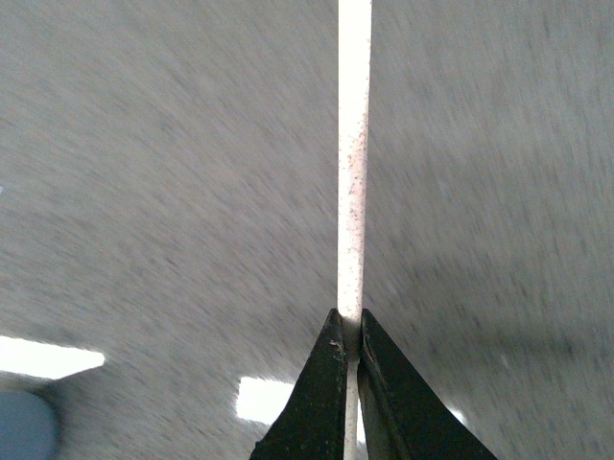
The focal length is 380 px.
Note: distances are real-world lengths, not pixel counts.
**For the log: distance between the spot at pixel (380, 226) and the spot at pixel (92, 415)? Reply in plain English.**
Looks like 0.209 metres.

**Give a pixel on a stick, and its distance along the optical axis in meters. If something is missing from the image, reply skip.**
(354, 154), 0.081 metres

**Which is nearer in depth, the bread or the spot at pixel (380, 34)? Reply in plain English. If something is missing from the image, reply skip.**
skip

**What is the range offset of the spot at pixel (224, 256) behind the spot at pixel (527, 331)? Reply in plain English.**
Depth difference is 0.048 metres.

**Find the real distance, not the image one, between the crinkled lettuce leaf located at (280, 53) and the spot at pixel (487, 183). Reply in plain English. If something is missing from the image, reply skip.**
skip

